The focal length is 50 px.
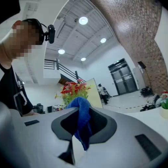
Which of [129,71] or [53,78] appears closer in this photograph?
[53,78]

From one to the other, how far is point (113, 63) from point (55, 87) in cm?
595.1

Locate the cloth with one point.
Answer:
(83, 121)

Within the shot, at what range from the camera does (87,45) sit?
4694mm

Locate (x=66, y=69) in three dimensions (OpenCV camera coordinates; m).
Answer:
(-1.622, -1.316, 4.251)

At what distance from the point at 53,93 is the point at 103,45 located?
23.864ft

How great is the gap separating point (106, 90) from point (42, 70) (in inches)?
215.99

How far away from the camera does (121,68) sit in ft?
13.065

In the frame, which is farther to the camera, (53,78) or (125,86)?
(125,86)

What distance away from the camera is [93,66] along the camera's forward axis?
597.4 cm

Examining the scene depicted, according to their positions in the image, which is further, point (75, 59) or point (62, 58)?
point (75, 59)

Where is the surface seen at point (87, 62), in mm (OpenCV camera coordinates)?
(517, -3006, 6565)

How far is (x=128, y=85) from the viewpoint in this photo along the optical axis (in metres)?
3.617

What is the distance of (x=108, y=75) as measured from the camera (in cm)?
483.1

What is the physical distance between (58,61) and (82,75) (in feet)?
11.089

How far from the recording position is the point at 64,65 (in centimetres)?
500.9

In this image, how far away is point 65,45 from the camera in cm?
386.1

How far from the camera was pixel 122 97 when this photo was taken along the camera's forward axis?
3328 millimetres
